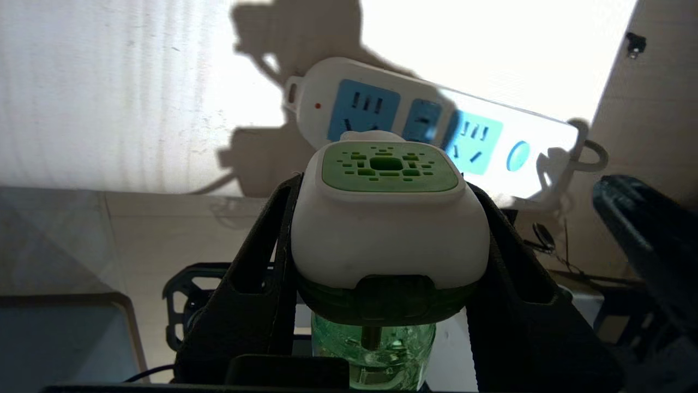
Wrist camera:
Query: Assess if the spot at pixel column 181, row 201 is at a larger distance from the camera than the spot at pixel column 267, row 144.
Result: yes
Query: What's the range from the camera to the power strip at pixel column 436, row 131?
Result: Roughly 8.5 inches.
Query: Length of the straight line joining the spot at pixel column 267, row 144 and the power strip at pixel column 436, row 131?
Result: About 4.3 inches.
Query: How far back from the lens is the spot at pixel column 143, row 180?
Result: 9.3 inches or so.
Query: What depth would a depth sensor at the camera report for the spot at pixel column 450, row 133?
Result: The camera is 8.6 inches from the spot at pixel column 450, row 133.
Query: What's farther from the viewpoint: the spot at pixel column 226, row 102 or the spot at pixel column 18, row 214?
Result: That's the spot at pixel column 18, row 214.
